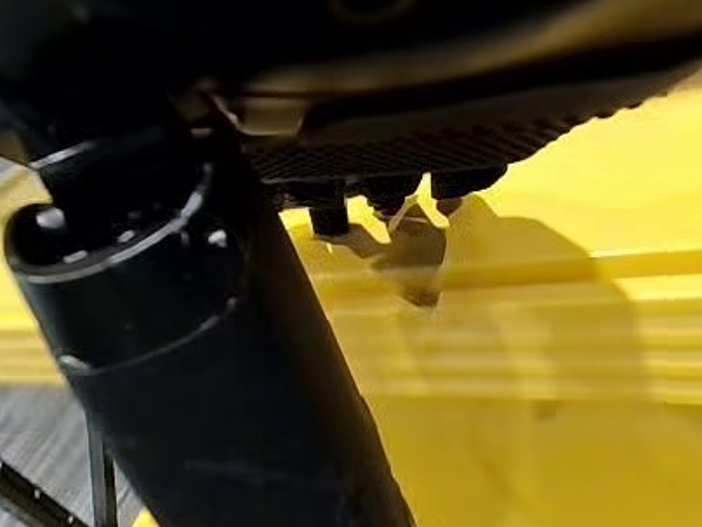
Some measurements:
Query: What is the distance between the spot at 609,327 and the spot at 360,166, measured point to point?
A) 4 inches
B) 8 inches
Result: A) 4 inches
Query: Could you estimate how far the spot at 360,166 is from the camera?
A) 2 inches
B) 5 inches
C) 8 inches
D) 3 inches
Result: D) 3 inches
Query: how about the spot at 254,501, is it farther than 1 inch from the camera
A) Yes
B) No
Result: A) Yes
Query: Which lies at the greater depth: the spot at 508,160 or the spot at 609,327?
A) the spot at 508,160
B) the spot at 609,327
Result: B) the spot at 609,327
